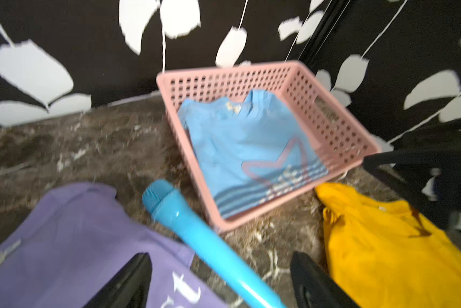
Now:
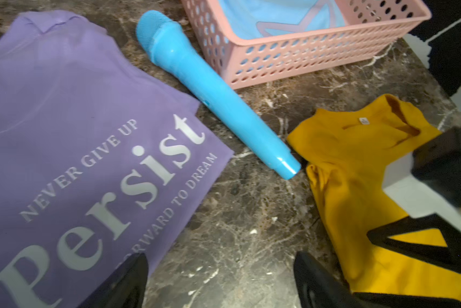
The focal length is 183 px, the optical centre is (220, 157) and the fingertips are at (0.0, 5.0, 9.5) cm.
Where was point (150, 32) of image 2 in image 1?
[155, 203]
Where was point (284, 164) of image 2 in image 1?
out of view
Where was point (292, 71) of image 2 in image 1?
[276, 202]
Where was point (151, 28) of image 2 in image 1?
[155, 200]
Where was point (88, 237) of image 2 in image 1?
out of view
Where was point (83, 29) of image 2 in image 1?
[97, 199]
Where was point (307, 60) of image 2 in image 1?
[288, 191]
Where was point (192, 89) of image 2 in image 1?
[189, 245]
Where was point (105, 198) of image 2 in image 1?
out of view
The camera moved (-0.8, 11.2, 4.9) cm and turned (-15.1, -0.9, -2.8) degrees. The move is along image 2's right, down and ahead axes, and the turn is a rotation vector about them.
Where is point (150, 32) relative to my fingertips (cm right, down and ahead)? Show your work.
Same point in image 1: (155, 203)
Lens distortion: small, but non-square pixels can throw off triangulation
Depth ≈ 19.5 cm
Right of the camera ≈ -7.4 cm
Down from the camera ≈ -12.4 cm
From the fingertips = (right, down, depth) - fingertips = (-7.4, -12.4, 19.5) - (0.0, 5.0, 9.5) = (-7.4, -17.4, 10.0) cm
Between the fingers? no
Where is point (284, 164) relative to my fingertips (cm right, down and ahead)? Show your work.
Same point in image 1: out of view, so can't triangulate
Depth ≈ 20.5 cm
Right of the camera = (x - centre x) × depth / focal length = (284 - 220) × 20.5 / 183 = 7.2 cm
Down from the camera = (y - centre y) × depth / focal length = (164 - 157) × 20.5 / 183 = 0.8 cm
From the fingertips = (right, down, depth) - fingertips = (7.2, 0.8, 20.5) - (0.0, 5.0, 9.5) = (7.2, -4.2, 11.0) cm
Between the fingers? no
